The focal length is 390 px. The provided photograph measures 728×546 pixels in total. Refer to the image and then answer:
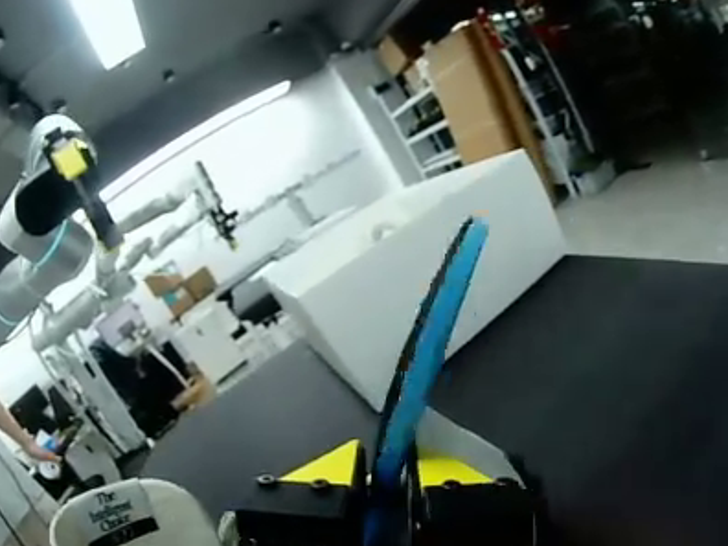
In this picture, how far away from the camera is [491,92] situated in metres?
2.870

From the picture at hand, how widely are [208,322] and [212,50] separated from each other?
3257mm

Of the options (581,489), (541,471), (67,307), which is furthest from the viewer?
(67,307)

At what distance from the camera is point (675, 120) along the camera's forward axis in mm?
2736

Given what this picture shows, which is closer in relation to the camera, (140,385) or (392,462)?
(392,462)

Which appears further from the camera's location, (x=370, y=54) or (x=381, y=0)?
(x=370, y=54)

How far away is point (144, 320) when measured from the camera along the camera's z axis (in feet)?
12.925

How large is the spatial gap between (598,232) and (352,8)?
3.980 m

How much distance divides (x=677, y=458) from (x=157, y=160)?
197.20 inches

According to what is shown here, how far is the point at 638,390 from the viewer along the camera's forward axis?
20.6 centimetres

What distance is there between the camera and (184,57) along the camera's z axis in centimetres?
375.1

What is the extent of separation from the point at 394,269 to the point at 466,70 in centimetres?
323.3

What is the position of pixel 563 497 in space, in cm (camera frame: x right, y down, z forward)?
(11.3, 12.7, 17.5)

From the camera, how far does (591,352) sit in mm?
271

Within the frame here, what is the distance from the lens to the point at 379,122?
486.1 centimetres

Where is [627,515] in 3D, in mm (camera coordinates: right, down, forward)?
(136, 124, 138)

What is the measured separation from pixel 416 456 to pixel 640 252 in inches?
83.82

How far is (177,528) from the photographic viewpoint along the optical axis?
0.127 meters

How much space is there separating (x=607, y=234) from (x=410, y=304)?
2246 millimetres

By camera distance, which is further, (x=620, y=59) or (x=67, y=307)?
(x=620, y=59)

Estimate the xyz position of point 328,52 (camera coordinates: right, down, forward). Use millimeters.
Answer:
(-516, -2964, 4623)

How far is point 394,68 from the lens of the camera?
4.460 metres

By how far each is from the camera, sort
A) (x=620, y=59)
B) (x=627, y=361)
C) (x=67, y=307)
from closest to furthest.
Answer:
(x=627, y=361) < (x=67, y=307) < (x=620, y=59)
